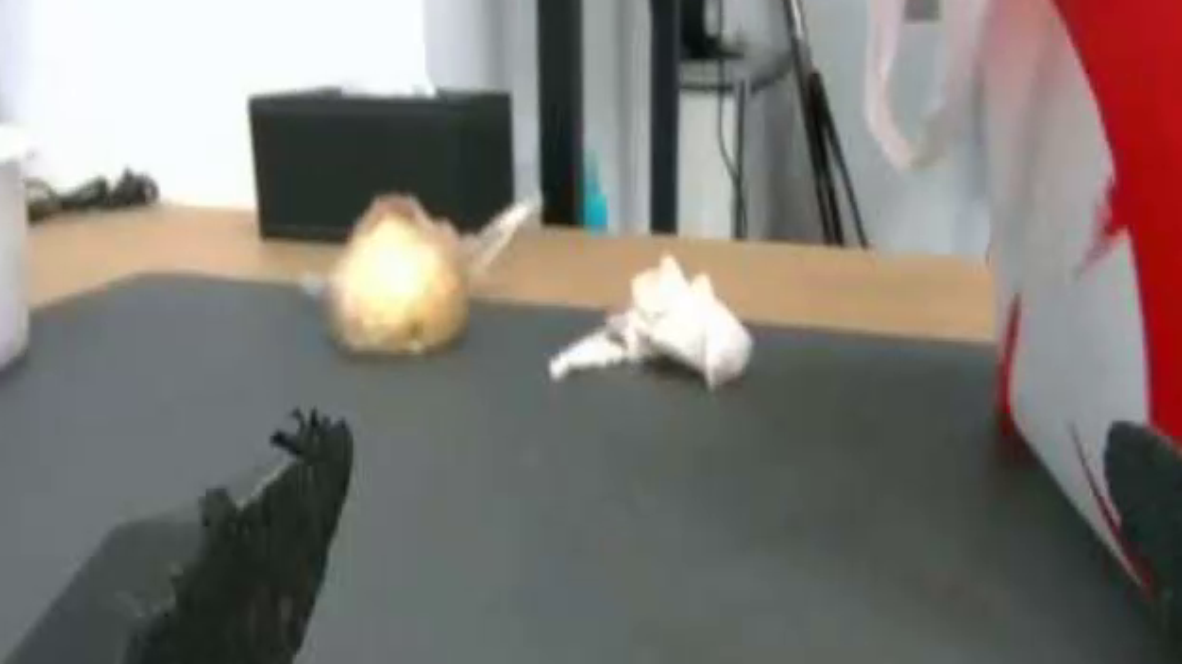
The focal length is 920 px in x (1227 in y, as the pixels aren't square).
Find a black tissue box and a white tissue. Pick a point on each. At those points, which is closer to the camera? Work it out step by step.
Black tissue box: at (329, 146), depth ~ 80.0 cm
White tissue: at (675, 321), depth ~ 51.3 cm
Depths: 51.3 < 80.0
Answer: white tissue
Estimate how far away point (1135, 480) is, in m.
0.121
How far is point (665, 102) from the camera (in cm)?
152.1
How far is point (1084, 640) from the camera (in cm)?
32.8
